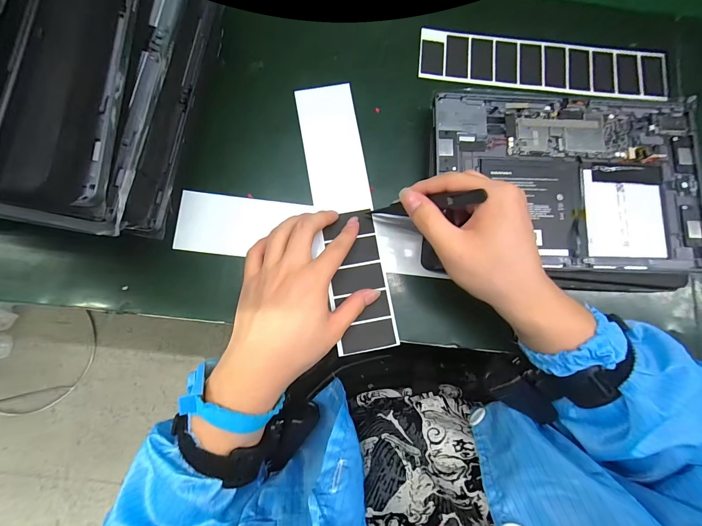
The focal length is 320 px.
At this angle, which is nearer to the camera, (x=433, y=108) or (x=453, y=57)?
(x=433, y=108)

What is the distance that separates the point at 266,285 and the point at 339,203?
4.36 inches

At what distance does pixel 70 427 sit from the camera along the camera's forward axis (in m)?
0.924

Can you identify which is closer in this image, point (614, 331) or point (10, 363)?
point (614, 331)

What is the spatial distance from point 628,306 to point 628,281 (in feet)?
0.101

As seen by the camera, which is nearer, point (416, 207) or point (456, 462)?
point (416, 207)

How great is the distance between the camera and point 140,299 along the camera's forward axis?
292mm

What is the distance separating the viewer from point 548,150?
0.986 ft

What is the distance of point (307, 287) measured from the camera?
0.800 ft

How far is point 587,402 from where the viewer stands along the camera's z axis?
24.7 cm

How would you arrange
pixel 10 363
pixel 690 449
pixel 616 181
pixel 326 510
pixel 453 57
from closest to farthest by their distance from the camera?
1. pixel 326 510
2. pixel 690 449
3. pixel 616 181
4. pixel 453 57
5. pixel 10 363

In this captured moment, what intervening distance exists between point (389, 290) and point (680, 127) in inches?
12.55

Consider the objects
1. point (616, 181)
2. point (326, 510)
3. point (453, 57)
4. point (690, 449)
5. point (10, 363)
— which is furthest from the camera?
point (10, 363)

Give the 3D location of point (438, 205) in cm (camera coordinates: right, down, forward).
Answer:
(6.6, -4.4, 24.1)

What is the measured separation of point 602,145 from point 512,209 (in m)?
0.175

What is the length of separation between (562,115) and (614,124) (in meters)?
0.049

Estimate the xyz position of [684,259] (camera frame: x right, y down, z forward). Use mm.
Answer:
(306, -3, 291)

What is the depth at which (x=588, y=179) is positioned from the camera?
297mm

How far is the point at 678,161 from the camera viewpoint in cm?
30.0

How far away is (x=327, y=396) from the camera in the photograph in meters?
0.353

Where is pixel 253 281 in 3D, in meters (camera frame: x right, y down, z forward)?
(-0.081, 0.016, 0.265)

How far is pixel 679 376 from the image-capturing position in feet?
0.744

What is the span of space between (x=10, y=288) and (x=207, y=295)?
170 millimetres
